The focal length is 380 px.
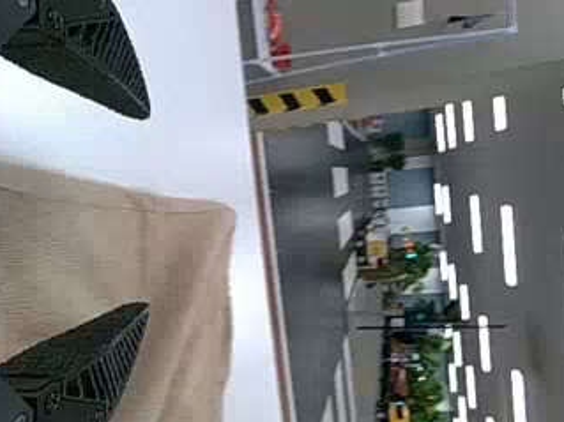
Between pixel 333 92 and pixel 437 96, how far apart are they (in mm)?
674

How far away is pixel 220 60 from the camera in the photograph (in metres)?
0.514

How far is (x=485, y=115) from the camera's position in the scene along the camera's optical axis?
6.609m

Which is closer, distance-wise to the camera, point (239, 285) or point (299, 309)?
point (239, 285)

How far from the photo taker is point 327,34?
1991 millimetres

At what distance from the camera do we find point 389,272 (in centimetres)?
852.3

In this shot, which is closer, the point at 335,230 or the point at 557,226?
the point at 557,226

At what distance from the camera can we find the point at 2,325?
8.85 inches

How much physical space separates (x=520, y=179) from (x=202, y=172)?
18.668ft

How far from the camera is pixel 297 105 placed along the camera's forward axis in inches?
82.65

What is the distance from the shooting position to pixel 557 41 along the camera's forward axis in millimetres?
1692

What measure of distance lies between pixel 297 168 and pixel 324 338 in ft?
6.951

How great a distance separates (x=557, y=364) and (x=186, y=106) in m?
5.427

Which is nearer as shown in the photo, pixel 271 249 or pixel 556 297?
pixel 271 249

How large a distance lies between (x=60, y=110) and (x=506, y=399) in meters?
8.292

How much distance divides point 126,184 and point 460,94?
7.754 feet

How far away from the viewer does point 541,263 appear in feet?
14.881

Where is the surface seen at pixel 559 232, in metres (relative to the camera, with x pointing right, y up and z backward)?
(2.994, -0.229, -3.962)

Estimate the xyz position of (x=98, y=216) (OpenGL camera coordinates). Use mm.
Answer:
(-139, -4, -295)

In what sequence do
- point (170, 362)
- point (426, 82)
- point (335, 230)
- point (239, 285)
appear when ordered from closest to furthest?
point (170, 362) < point (239, 285) < point (426, 82) < point (335, 230)

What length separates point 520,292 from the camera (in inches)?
214.35

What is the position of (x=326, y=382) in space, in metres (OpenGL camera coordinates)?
(0.540, -2.078, -4.605)

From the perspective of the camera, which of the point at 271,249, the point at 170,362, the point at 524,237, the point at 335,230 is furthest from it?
the point at 335,230
